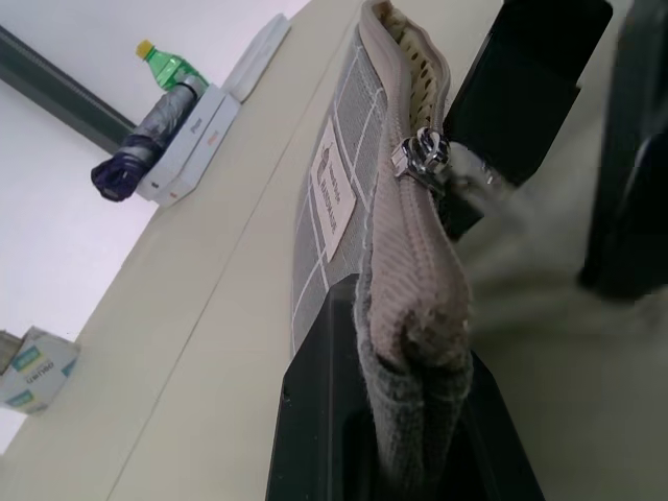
Let me know the depth of the surface at 378,24. Roughly is fine.
approximately 0.12 metres

What's the depth to the surface at 365,64? Roughly is fine.
approximately 0.12 metres

From the camera's viewpoint, is the surface at 162,146 closer in than the surface at 126,123?
yes

